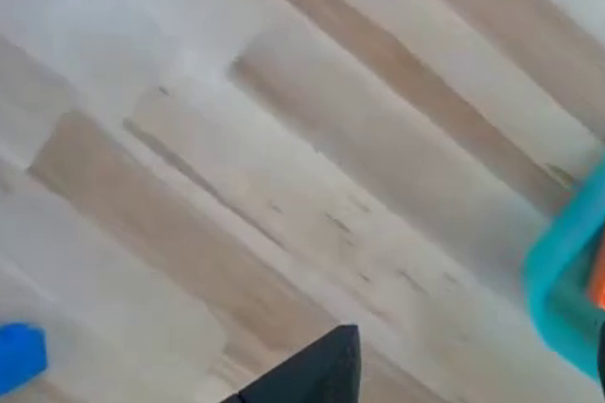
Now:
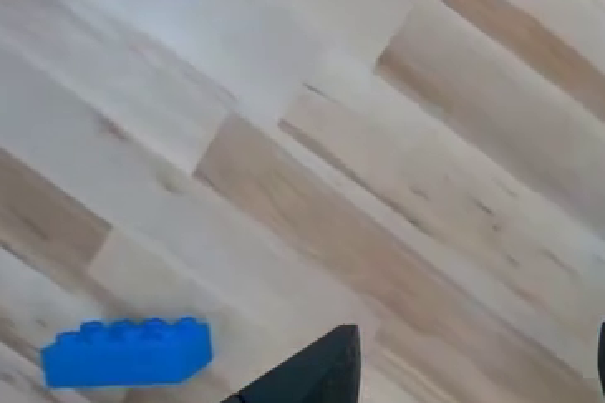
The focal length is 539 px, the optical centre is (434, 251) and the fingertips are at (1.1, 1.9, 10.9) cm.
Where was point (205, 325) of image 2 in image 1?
[39, 331]
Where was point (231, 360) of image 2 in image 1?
[68, 370]
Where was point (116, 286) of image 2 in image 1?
out of view
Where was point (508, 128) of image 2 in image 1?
[362, 143]
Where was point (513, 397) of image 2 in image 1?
out of view
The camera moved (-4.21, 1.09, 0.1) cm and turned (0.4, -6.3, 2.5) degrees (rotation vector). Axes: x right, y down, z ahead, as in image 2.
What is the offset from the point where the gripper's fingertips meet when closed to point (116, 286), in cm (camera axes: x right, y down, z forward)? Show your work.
Same point in image 1: out of view, so can't triangulate
Depth ≈ 27.2 cm
Right of the camera ≈ -16.2 cm
Down from the camera ≈ 1.7 cm
From the fingertips = (right, down, depth) − fingertips = (-16.2, 1.7, 27.2) − (1.1, 1.9, 10.9) = (-17.3, -0.2, 16.3) cm
Between the fingers? no
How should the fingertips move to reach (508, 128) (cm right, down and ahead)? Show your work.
Same point in image 1: (362, 143)
Lens distortion: small
Without the rotation = (362, 143) rotated by (-0.4, 6.3, -2.5) degrees = (417, 150)
Disparity in x = 417 − 508 = -91 px
Pixels from centre = 417 − 434 = -17 px
Depth = (focal length × move right − pixels from centre × move ahead) / disparity = (539 × (-4.21) − (-17) × 0.1) / (-91) = (-2269.19 − (-1.7)) / (-91) = -2267.49 / (-91) = 24.9 cm
Right of the camera = (x − centre x) × depth / focal length = (508 − 434) × 24.9 / 539 = 3.4 cm
Down from the camera = (y − centre y) × depth / focal length = (128 − 251) × 24.9 / 539 = -5.7 cm
From the fingertips = (right, down, depth) − fingertips = (3.4, -5.7, 24.9) − (1.1, 1.9, 10.9) = (2.3, -7.6, 14.0) cm
Between the fingers? no
